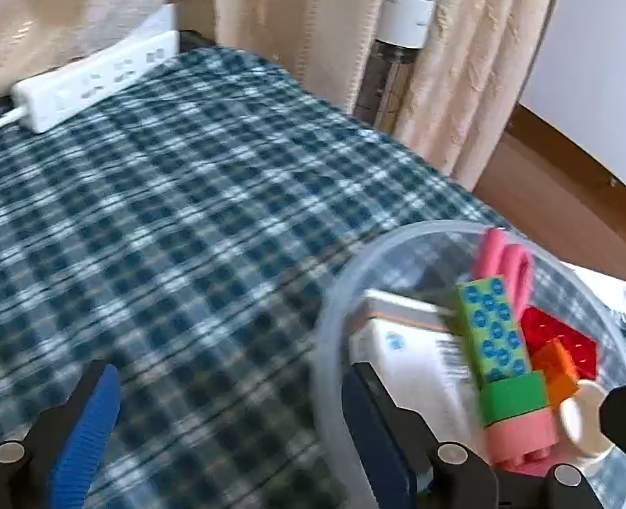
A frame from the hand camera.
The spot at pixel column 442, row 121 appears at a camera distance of 120 cm.
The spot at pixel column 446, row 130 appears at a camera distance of 123 cm.
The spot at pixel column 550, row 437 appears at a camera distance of 17 cm.
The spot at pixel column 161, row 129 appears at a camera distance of 33 cm.
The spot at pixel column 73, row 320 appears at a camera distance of 20 cm.
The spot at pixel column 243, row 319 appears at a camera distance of 23 cm.
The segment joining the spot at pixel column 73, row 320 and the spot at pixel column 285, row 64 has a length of 46 cm.
